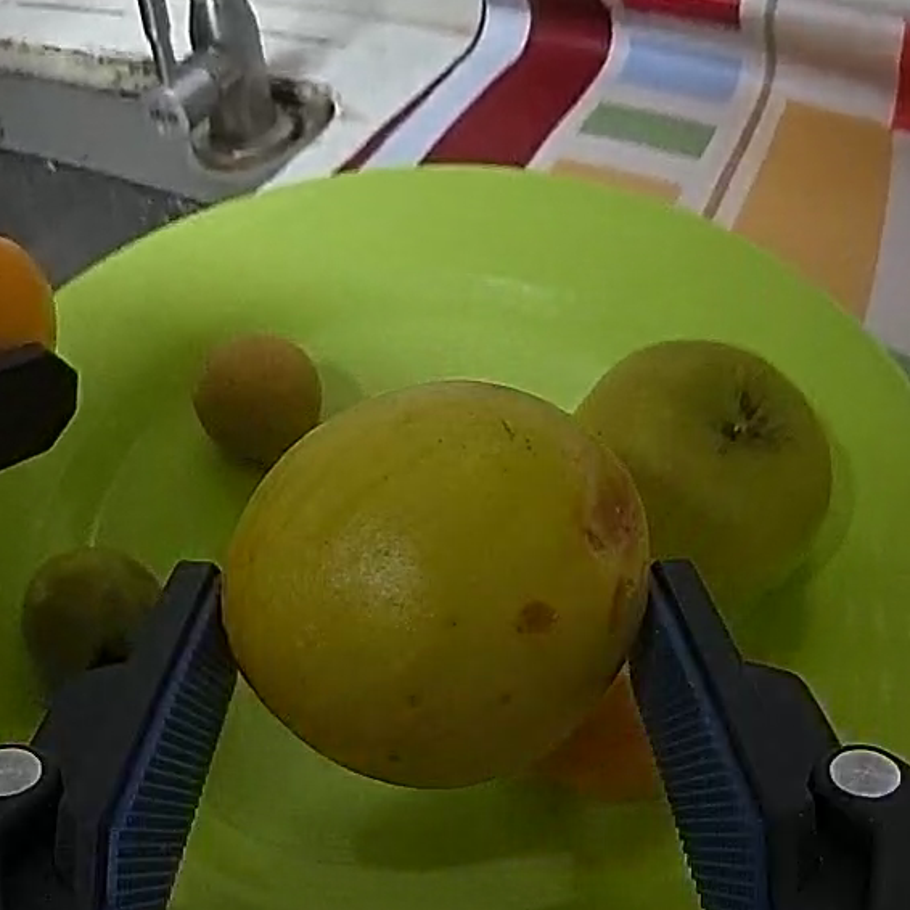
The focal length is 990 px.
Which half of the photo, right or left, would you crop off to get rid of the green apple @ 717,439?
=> right
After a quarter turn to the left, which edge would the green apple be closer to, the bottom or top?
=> top
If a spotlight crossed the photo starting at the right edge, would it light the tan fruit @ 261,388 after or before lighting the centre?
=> after
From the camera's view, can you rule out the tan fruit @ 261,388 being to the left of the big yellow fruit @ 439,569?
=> no
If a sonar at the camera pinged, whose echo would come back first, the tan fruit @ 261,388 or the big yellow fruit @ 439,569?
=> the big yellow fruit
